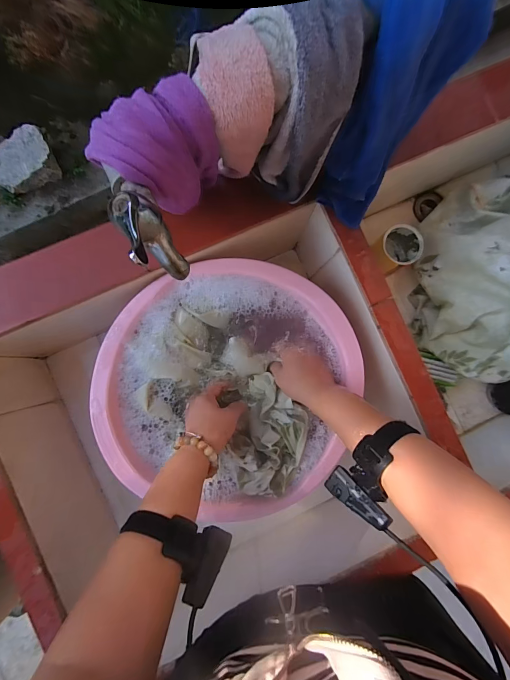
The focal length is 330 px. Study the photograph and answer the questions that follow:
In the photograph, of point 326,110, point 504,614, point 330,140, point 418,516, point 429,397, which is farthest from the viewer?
point 429,397

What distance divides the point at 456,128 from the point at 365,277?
26.6 cm

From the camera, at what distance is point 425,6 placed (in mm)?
229

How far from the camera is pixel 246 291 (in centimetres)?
46.1

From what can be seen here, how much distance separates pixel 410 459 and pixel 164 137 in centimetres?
33.9

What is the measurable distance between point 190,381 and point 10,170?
118.6 centimetres

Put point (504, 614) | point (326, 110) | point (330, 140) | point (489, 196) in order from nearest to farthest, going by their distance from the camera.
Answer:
1. point (504, 614)
2. point (326, 110)
3. point (330, 140)
4. point (489, 196)

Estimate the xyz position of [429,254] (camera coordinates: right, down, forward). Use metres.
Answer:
(0.308, -0.151, 0.579)

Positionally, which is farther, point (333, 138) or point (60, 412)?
point (60, 412)

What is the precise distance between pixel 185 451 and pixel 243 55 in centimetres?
35.5

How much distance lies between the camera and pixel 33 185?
1.16 meters

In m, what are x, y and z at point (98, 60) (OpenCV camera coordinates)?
(-0.591, -1.056, 1.240)

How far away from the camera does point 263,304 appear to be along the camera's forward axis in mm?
466

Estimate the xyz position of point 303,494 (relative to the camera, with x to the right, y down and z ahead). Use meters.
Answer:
(0.065, 0.205, 0.436)

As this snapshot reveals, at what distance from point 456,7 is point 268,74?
150 mm

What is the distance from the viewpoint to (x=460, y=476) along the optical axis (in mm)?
282

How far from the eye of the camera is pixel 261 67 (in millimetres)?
232

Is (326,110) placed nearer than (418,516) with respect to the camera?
Yes

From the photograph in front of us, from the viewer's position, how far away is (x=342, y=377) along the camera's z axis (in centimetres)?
45.6

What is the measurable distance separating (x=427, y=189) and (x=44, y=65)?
57.42 inches

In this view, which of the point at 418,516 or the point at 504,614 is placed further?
the point at 418,516

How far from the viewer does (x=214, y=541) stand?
34.4cm

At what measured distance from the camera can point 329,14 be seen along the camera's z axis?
0.22 metres
